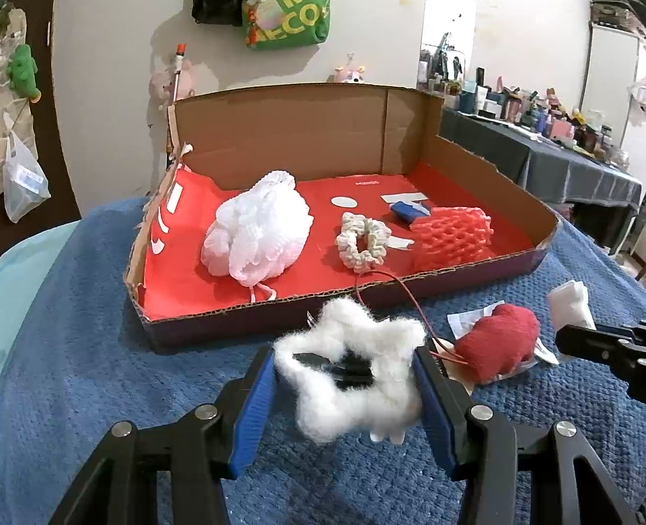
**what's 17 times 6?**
17 times 6 is 102.

**Pixel (442,88) vs pixel (290,126): how much deeper into the scene is the first in cm?**
81.5

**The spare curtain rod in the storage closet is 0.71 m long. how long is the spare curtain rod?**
0.71 m

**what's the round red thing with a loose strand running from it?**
a ball of red yarn

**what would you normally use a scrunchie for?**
It's used to tie hair back.

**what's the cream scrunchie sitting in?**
the open cardboard box

**Does the spot seen at (352,380) or the blue blanket seen at (101,355) sit farther from the camera?**
blue blanket

